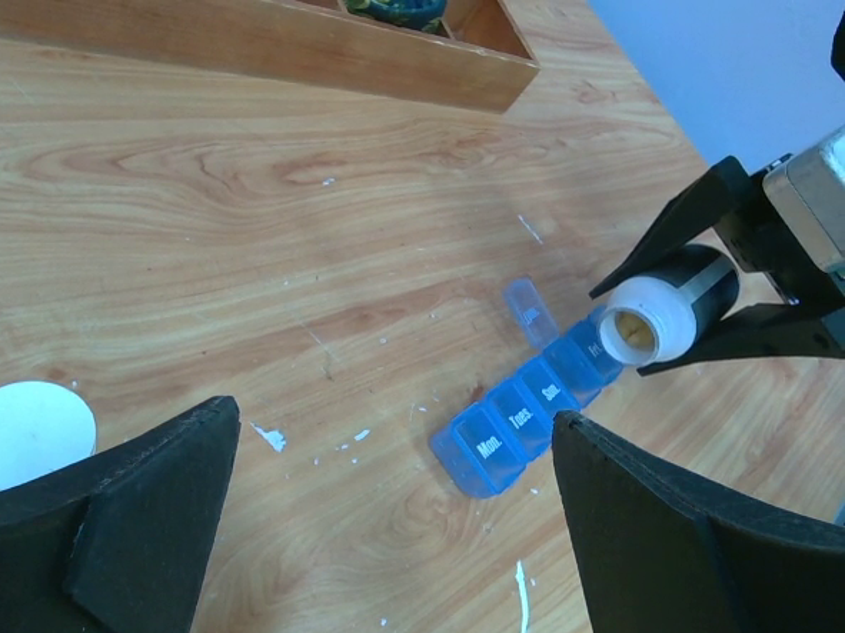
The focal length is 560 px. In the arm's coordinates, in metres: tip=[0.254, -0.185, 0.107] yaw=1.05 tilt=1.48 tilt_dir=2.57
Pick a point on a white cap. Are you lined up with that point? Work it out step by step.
White cap: at (26, 429)
Going straight down, the gripper lands at: (282, 514)
Error right in the image ≈ -0.094 m
Error up in the image ≈ 0.009 m
Image right, in the arm's axes = (cos(yaw), sin(yaw)) = (cos(1.05), sin(1.05)) = (0.498, 0.867)
Image up, in the arm's axes = (-sin(yaw), cos(yaw)) = (-0.867, 0.498)
Move = error right × image right + error up × image up = -0.094 × (0.498, 0.867) + 0.009 × (-0.867, 0.498) = (-0.055, -0.077) m
Goal = tip + move = (0.254, -0.185) + (-0.055, -0.077) = (0.199, -0.262) m
Distance to move = √((-0.055)² + (-0.077)²) = 0.095 m
Lined up (within 0.02 m)? 0.095 ≥ 0.02, so no
